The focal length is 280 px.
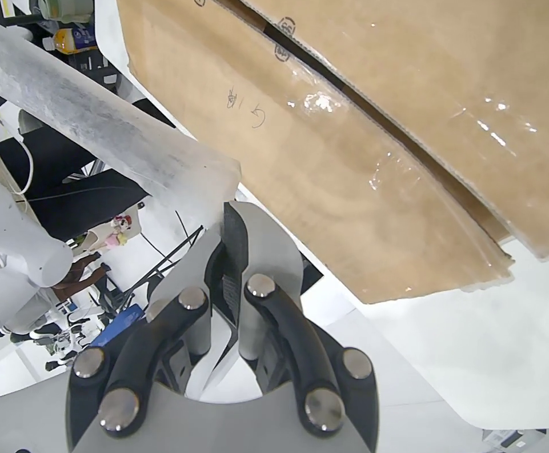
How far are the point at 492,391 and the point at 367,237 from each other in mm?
383

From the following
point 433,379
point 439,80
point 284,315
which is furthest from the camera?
point 433,379

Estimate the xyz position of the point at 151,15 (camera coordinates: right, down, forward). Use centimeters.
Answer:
(-8.8, -15.2, 17.2)

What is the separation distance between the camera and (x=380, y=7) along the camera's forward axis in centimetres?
10.9

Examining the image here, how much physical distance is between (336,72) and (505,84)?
0.07m

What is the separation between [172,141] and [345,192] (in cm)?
11.1

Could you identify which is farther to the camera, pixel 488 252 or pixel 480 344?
pixel 480 344

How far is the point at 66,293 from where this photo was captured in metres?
1.42

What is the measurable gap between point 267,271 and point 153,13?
201mm

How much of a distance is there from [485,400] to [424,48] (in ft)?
1.62

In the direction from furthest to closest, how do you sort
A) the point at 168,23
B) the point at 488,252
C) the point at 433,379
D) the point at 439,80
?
the point at 433,379 > the point at 168,23 > the point at 488,252 > the point at 439,80

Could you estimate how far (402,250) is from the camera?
0.18 meters

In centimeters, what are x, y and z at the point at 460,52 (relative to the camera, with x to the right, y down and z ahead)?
(7.1, -6.6, 10.5)

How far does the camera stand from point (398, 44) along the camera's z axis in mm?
112

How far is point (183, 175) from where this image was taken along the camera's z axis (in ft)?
0.40

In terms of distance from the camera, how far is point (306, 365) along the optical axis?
0.221 feet

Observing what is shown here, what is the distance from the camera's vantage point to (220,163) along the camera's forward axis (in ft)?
0.41

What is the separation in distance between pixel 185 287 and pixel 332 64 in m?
0.12

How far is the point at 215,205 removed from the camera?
11.8 cm

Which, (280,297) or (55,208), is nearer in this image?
(280,297)

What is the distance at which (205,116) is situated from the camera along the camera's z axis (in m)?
0.22

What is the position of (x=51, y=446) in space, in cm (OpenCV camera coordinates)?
(-27.6, 27.8, 30.5)
